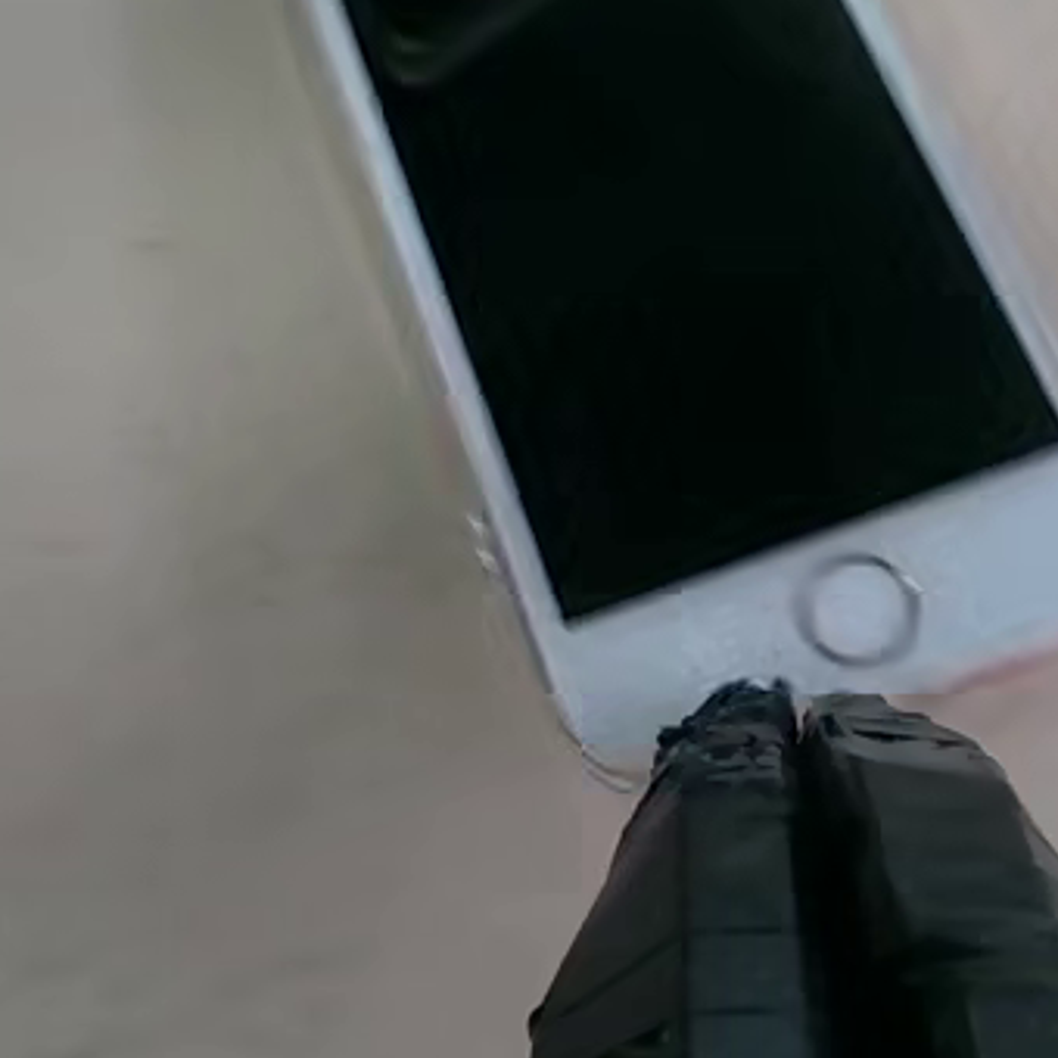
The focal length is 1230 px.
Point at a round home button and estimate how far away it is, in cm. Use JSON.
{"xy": [857, 605], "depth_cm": 11.9}
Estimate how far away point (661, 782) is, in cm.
8.2
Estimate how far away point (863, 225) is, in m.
0.13
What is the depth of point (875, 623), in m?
0.12
